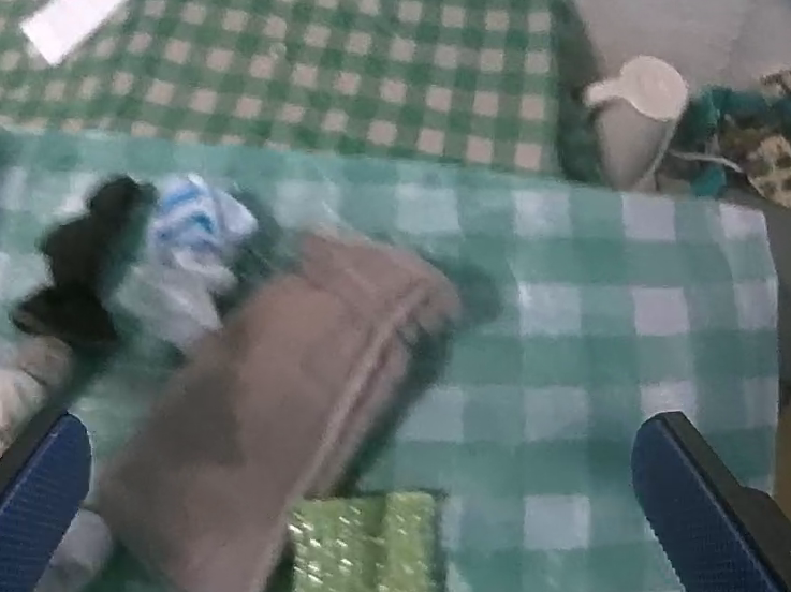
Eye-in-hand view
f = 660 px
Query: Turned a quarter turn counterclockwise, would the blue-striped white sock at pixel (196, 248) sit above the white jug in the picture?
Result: No.
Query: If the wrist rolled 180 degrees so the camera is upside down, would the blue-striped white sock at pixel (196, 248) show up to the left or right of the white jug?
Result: Right.
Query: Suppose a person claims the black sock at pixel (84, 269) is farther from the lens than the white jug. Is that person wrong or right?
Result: Wrong.
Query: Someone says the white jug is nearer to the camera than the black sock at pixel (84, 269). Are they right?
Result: No.
